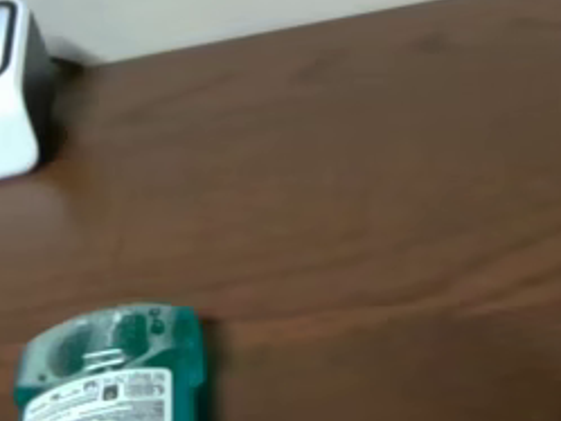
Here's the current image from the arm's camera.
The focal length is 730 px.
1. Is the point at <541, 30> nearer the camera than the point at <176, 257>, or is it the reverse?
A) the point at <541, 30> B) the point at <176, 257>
B
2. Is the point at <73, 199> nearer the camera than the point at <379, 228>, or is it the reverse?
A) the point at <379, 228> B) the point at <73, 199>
A
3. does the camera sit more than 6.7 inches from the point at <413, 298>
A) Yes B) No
A
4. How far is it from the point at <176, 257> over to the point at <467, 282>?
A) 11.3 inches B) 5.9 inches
B
